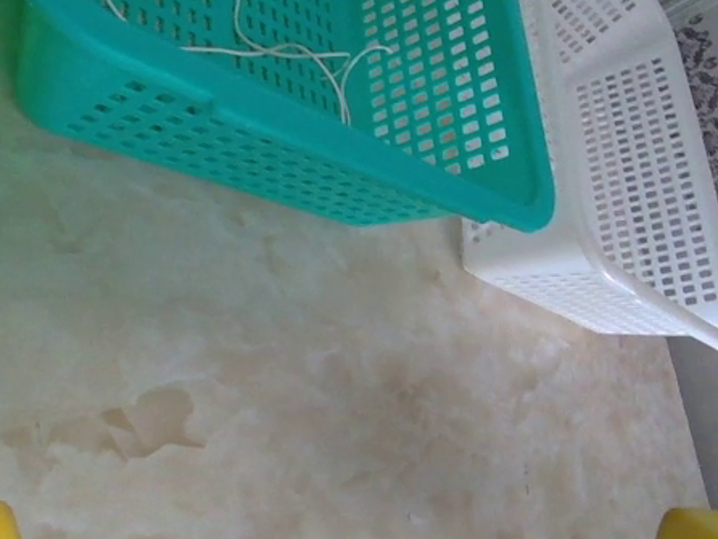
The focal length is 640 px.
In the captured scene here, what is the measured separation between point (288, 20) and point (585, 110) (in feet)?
1.20

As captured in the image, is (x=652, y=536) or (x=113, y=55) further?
(x=652, y=536)

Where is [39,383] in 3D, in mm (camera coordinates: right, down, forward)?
(-116, 41, 222)

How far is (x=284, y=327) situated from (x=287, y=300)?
0.050ft

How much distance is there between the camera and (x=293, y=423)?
0.30m

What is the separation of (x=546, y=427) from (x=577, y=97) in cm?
34.9

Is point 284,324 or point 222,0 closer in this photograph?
point 284,324

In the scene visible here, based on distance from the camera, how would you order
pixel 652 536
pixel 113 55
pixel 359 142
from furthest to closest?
pixel 652 536, pixel 359 142, pixel 113 55

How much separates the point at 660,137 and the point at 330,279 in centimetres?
39.3

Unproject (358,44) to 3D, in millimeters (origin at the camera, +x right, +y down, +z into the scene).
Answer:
(-1, -143, 411)

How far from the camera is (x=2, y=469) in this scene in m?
0.20

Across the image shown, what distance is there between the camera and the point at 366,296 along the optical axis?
1.184 ft

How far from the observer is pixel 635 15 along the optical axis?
24.08 inches

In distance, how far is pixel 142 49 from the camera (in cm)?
17.0

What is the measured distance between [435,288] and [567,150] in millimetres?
115

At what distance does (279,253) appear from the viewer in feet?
1.07

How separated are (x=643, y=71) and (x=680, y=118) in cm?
6.4

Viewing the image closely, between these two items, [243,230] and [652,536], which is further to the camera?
[652,536]

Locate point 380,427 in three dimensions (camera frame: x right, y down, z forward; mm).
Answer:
(12, 85, 337)

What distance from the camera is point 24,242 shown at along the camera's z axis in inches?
9.25

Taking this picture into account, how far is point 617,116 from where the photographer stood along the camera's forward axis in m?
0.61

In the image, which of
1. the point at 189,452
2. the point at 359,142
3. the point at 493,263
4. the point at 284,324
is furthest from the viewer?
the point at 493,263

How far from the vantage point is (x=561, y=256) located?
1.184ft
